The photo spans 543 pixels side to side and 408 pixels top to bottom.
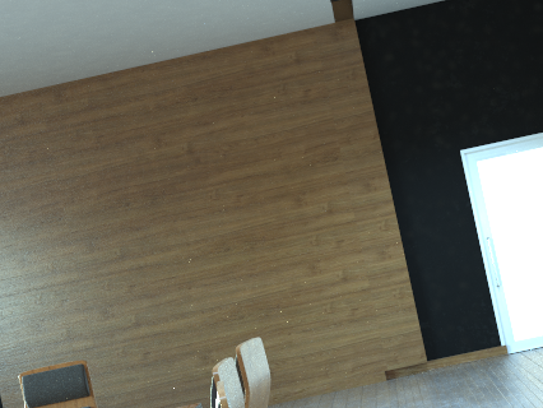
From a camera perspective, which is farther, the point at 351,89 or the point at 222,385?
the point at 351,89

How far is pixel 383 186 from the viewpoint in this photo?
11.6 m

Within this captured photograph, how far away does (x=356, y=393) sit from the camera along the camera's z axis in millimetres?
11039

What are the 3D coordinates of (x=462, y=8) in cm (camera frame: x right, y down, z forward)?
(197, -202, 1167)

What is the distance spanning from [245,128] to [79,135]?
1.73m

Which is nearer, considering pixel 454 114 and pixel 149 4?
pixel 149 4

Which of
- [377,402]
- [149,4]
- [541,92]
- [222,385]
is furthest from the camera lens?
[541,92]

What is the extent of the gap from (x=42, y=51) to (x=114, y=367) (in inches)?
135

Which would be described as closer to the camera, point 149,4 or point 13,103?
point 149,4

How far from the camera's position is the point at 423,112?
1167 centimetres

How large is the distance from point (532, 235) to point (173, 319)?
3.81m

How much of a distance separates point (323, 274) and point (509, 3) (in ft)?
11.1

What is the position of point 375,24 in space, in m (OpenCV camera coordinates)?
(1.08, -1.85, 11.75)

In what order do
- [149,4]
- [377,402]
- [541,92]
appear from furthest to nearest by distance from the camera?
[541,92] > [377,402] > [149,4]

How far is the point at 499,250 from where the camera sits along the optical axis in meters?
11.6

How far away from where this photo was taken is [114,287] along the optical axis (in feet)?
38.7

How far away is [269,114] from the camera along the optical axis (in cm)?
1171

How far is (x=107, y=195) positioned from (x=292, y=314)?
228 cm

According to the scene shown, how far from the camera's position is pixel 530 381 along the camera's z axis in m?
9.31

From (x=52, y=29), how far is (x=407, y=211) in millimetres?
4108

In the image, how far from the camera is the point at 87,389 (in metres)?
6.24

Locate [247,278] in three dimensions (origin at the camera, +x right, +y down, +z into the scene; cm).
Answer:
(-24, 77, 1168)

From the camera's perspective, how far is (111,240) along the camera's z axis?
11823 mm
